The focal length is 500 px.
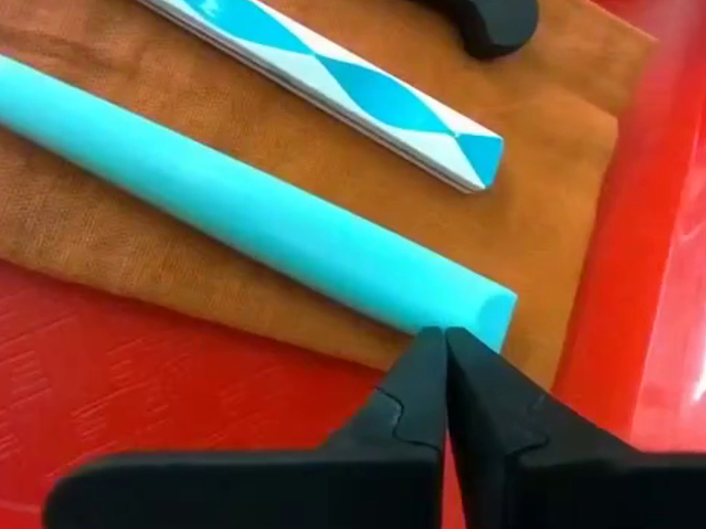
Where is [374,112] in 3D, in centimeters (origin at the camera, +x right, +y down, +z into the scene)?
(0.6, -3.8, 12.4)

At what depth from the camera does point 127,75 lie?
0.369 feet

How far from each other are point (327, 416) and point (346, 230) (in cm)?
4.6

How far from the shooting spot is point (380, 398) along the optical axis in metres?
0.07

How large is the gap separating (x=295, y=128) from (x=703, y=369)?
143 millimetres

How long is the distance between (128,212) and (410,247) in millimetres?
61

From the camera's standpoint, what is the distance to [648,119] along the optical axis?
0.554 ft

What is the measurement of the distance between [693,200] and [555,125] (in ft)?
0.23

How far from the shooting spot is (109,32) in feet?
0.36

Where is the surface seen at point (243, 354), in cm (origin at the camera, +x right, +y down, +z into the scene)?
(-2.5, 2.1, 11.6)

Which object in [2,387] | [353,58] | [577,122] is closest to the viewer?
[2,387]

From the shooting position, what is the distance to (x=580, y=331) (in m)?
0.15

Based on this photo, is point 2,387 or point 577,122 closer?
point 2,387

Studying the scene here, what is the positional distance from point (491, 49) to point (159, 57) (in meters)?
0.09

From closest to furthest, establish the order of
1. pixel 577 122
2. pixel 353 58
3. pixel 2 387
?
pixel 2 387 < pixel 353 58 < pixel 577 122

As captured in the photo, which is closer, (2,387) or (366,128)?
(2,387)

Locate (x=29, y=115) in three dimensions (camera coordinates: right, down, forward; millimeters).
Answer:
(-62, -29, 101)

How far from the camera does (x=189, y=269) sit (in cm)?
11.1

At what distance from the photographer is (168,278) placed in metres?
0.11

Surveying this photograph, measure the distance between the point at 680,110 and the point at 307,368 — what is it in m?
0.17

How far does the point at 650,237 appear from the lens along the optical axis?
0.17m

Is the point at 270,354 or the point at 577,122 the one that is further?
the point at 577,122

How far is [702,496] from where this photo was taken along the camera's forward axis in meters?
0.03
